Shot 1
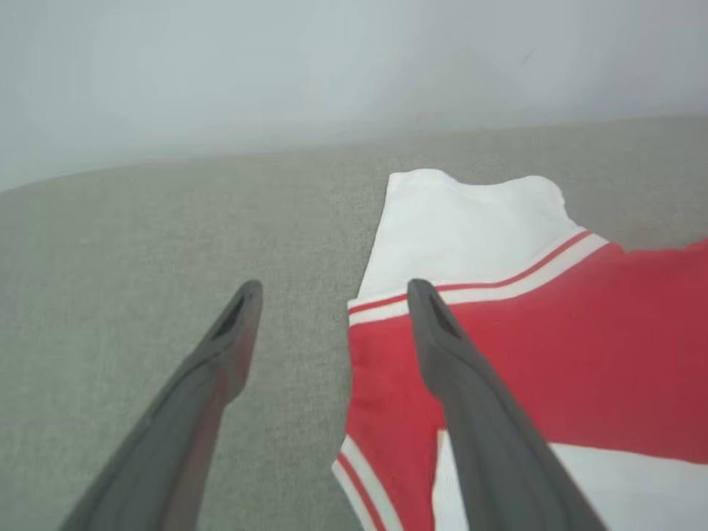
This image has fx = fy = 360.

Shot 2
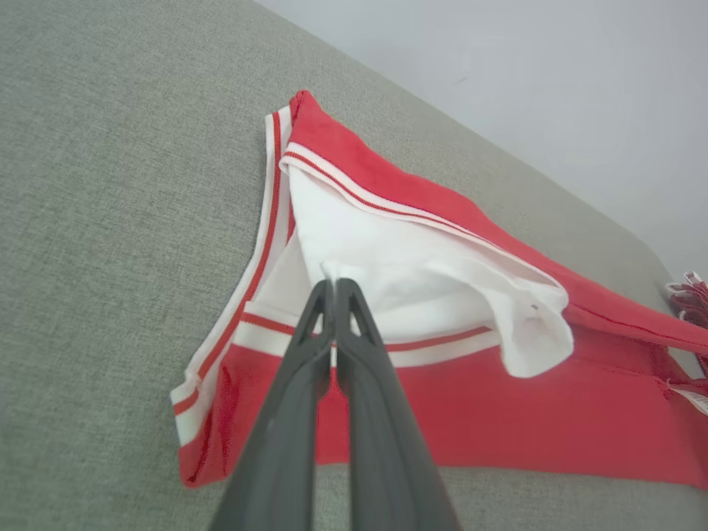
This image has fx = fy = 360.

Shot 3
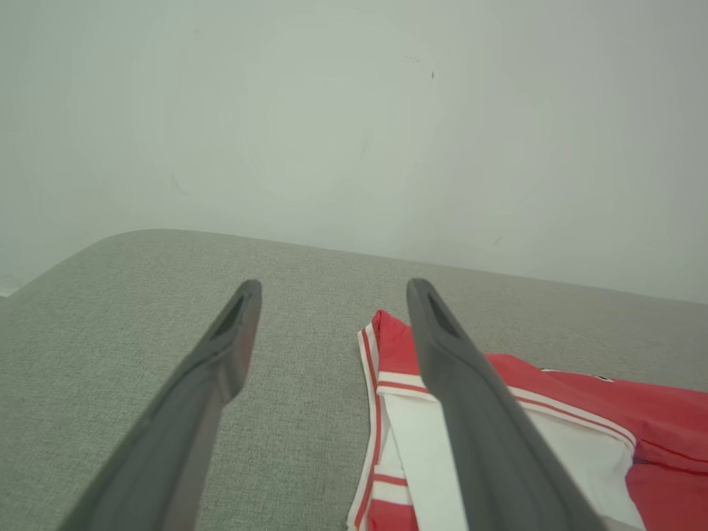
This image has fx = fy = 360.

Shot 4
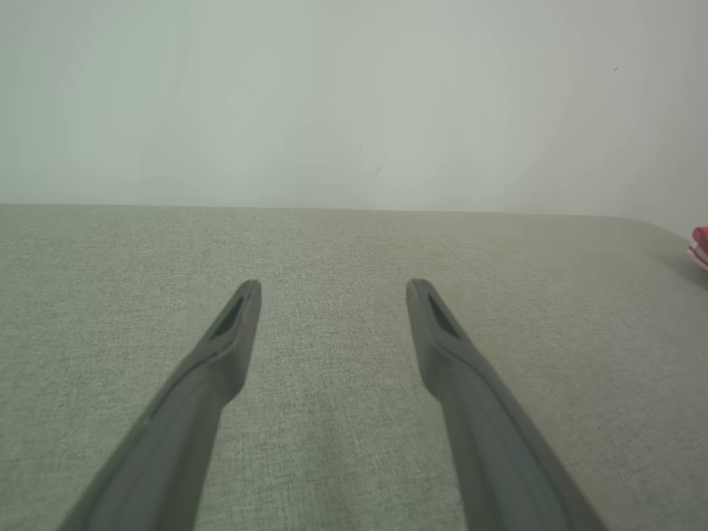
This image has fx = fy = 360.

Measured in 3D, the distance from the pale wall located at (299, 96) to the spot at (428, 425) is 44.3 cm.
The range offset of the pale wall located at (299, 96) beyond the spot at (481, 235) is 9.0 cm.
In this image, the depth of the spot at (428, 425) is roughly 17.1 cm.
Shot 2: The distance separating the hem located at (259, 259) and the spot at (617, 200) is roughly 84.7 cm.
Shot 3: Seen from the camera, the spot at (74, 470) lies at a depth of 18.4 cm.
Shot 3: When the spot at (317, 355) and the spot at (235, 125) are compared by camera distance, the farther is the spot at (235, 125).
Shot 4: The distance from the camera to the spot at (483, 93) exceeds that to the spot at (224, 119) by 9.8 cm.
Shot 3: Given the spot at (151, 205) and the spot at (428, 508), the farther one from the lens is the spot at (151, 205).
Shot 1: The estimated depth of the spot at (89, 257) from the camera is 23.5 cm.
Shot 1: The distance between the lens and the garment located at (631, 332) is 19.5 cm.
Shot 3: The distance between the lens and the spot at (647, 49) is 55.0 cm.
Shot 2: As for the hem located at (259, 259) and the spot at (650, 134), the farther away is the spot at (650, 134).
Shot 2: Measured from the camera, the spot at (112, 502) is 10.1 cm away.
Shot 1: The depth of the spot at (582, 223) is 24.6 cm.
